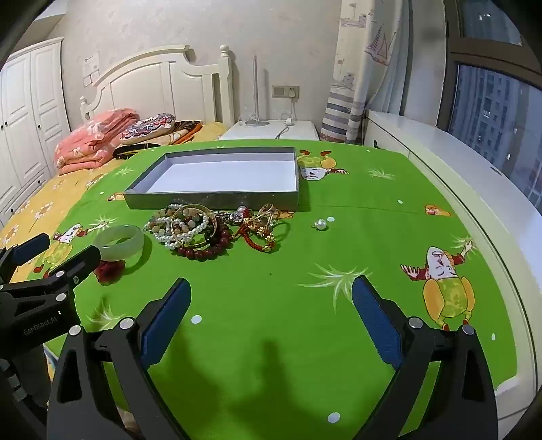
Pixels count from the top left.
Input: Tell me how far into the scene the point at (184,260) sits, measured from the camera. [cm] Round it. Return JSON.
Output: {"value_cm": 23}
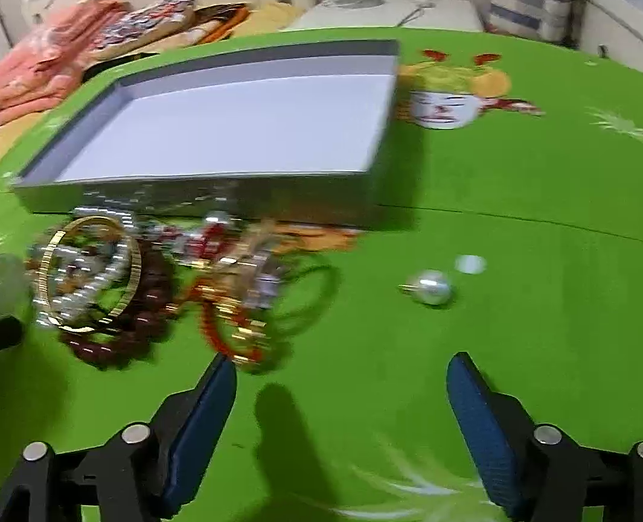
Input: Tell me how far into the scene the point at (283,369) sits, measured from the camera. [cm] Round it. Return JSON.
Output: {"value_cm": 14}
